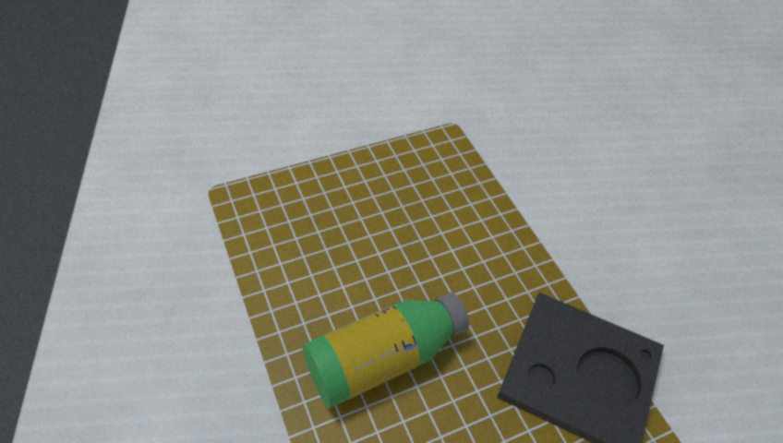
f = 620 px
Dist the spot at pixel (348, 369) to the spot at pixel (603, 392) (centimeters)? 19.0 cm.
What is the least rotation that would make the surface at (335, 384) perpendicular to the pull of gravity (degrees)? 49°.
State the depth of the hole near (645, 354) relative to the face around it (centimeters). 0.3 cm.
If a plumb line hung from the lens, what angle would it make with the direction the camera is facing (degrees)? 38°.
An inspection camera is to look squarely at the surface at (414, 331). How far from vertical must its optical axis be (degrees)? 24°.
